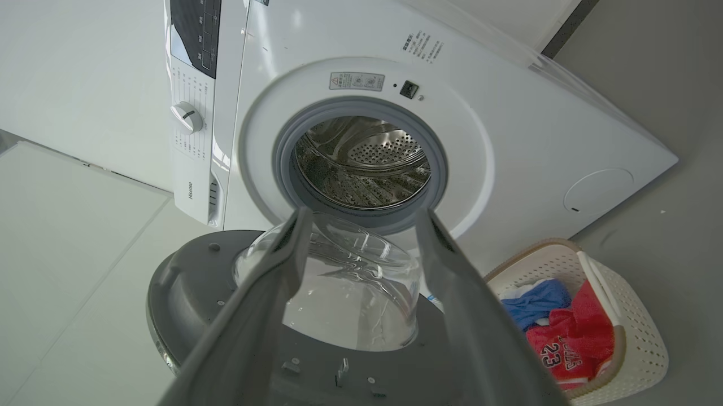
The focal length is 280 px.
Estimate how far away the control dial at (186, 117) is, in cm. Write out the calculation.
True span ~ 5.3 cm
Edge pixels: (179, 103), (193, 132)
Span in pixels = sqrt((193 - 179)**2 + (132 - 103)**2) = 32 px
Distance from the camera = focal length * true span / span in pixels = 280 * 5.3 / 32 = 46.4 cm
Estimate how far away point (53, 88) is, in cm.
117.4
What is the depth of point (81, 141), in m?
1.364
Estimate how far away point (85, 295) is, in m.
1.036
